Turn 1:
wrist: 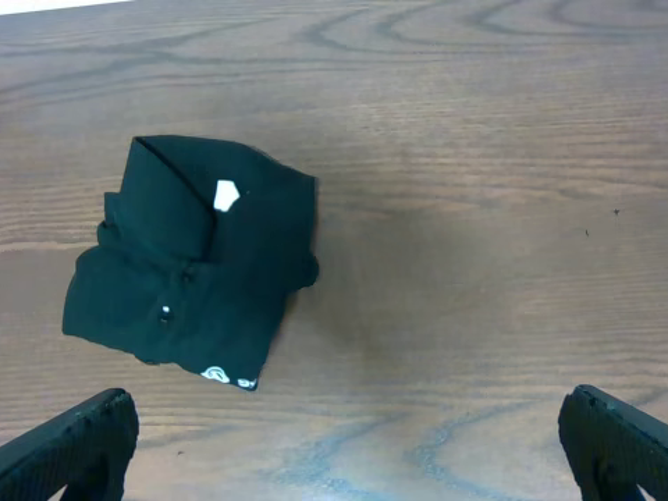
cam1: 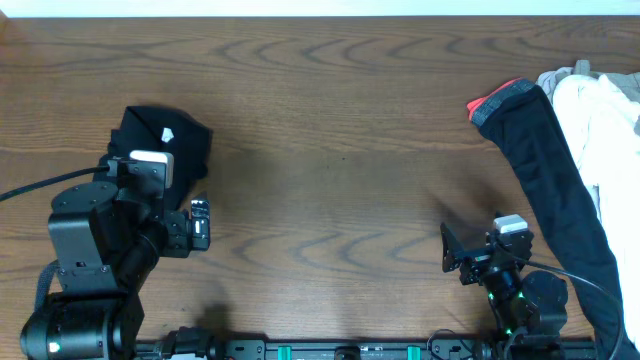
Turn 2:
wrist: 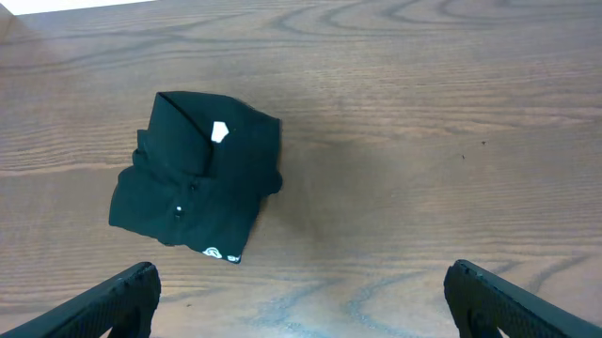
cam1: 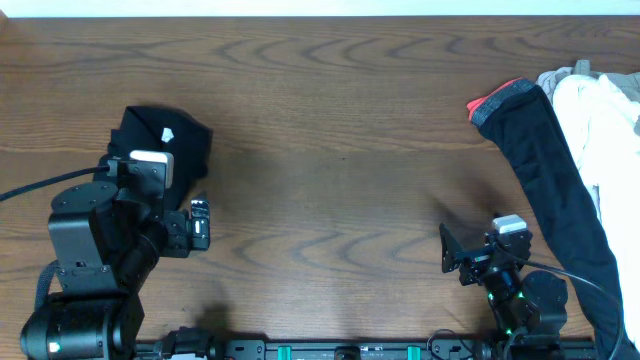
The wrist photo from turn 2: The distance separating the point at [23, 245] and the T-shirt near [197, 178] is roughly 27.3 centimetres.
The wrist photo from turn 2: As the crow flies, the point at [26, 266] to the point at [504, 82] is 73.0 centimetres.
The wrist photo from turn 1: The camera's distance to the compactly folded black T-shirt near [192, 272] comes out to 37.5 centimetres.
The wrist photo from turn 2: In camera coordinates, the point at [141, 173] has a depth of 37.7 centimetres.
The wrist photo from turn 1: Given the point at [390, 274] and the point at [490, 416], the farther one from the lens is the point at [390, 274].
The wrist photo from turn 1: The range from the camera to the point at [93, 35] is 57.9 centimetres.
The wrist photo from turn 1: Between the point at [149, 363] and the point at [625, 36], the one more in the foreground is the point at [149, 363].
